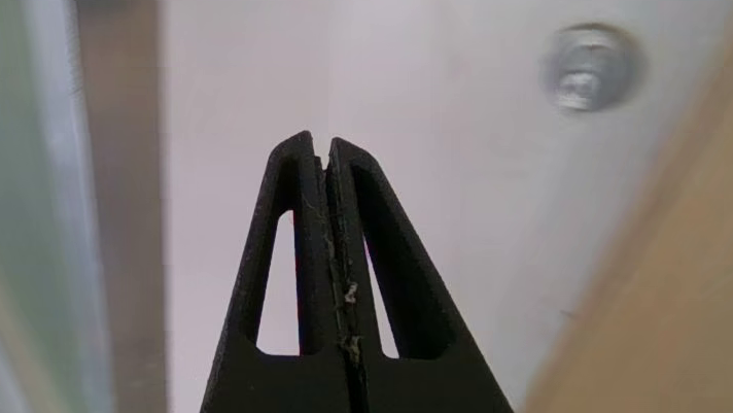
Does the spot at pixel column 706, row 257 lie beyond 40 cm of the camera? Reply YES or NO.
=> NO
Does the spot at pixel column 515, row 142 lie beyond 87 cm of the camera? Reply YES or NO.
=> NO
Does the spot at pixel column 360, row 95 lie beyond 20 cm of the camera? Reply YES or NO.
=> YES
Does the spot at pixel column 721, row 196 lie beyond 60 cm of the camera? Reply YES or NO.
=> NO
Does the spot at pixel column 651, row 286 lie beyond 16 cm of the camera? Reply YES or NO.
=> YES
